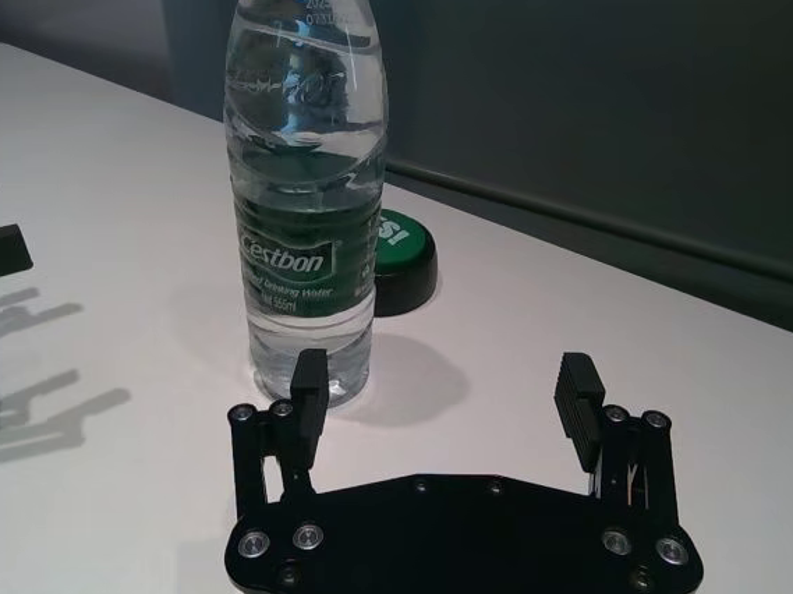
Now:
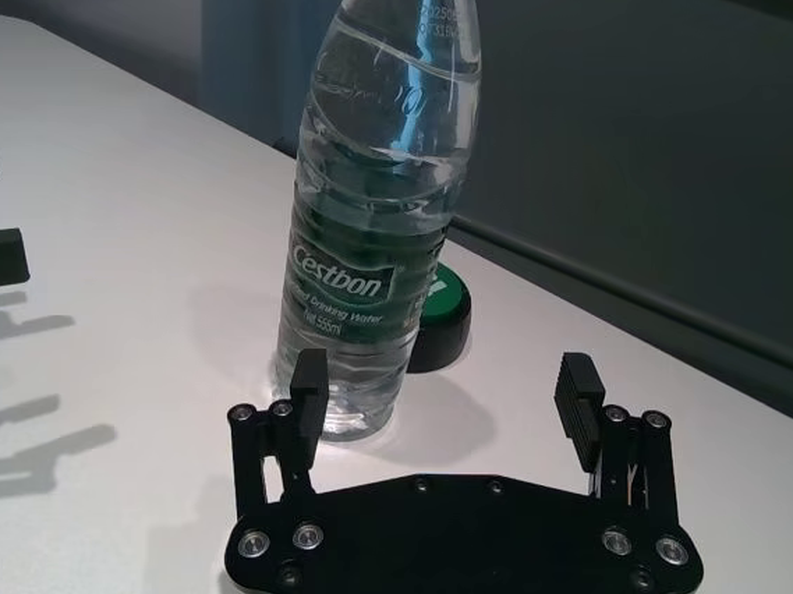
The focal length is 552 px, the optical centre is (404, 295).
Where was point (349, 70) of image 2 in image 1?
[253, 65]
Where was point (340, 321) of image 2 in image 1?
[294, 298]
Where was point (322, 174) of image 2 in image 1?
[249, 167]
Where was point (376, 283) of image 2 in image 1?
[319, 259]
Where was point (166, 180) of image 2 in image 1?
[144, 182]
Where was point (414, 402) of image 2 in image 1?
[387, 363]
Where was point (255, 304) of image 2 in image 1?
[236, 291]
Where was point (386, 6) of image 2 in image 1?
[278, 0]
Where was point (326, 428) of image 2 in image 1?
hidden
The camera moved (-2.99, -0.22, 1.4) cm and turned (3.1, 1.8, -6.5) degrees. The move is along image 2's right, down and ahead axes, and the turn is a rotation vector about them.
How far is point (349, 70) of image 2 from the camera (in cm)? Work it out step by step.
Match in image 1: (253, 65)
Lens distortion: small
Corrected for the turn = (253, 65) rotated by (-3.1, -1.8, 6.5) degrees = (263, 81)
Disparity in x = 263 - 349 = -86 px
Pixels from centre = 263 - 404 = -141 px
Depth = (focal length * move right - pixels from centre * move ahead) / disparity = (552 * (-2.99) - (-141) * 1.4) / (-86) = (-1650.48 - (-197.4)) / (-86) = -1453.08 / (-86) = 16.9 cm
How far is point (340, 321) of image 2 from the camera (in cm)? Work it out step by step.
Match in image 1: (294, 298)
Lens distortion: small
Corrected for the turn = (294, 298) rotated by (-3.1, -1.8, 6.5) degrees = (274, 314)
Disparity in x = 274 - 340 = -66 px
Pixels from centre = 274 - 404 = -130 px
Depth = (focal length * move right - pixels from centre * move ahead) / disparity = (552 * (-2.99) - (-130) * 1.4) / (-66) = (-1650.48 - (-182)) / (-66) = -1468.48 / (-66) = 22.2 cm
